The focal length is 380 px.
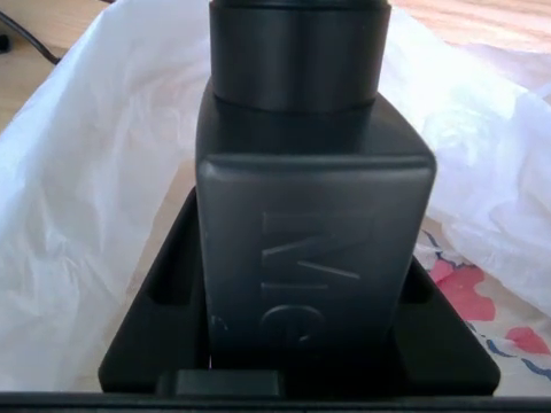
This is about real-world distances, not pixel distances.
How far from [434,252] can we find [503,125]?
0.072m

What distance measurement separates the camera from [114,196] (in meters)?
0.111

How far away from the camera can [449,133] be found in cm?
19.9

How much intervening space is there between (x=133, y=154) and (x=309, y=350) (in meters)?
0.084

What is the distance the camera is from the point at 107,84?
0.317 feet

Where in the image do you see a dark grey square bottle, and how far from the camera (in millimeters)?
[315,230], 60 millimeters

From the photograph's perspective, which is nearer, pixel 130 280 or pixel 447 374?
pixel 447 374

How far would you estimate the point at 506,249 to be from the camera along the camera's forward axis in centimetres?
18.2

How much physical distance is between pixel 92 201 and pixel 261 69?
6.3 centimetres

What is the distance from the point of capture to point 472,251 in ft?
0.614

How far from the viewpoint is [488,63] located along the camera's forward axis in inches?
7.80

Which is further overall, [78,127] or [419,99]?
[419,99]

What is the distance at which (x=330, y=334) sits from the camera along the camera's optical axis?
72 millimetres

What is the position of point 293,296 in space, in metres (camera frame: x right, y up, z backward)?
(0.003, -0.016, -0.067)

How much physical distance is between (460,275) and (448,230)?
0.075 feet

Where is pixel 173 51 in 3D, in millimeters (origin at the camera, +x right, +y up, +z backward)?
(-35, 52, -124)

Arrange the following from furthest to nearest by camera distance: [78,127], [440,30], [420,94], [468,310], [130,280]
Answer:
[440,30] > [420,94] > [468,310] > [130,280] > [78,127]

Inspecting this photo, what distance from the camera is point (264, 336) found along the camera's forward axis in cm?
7.1
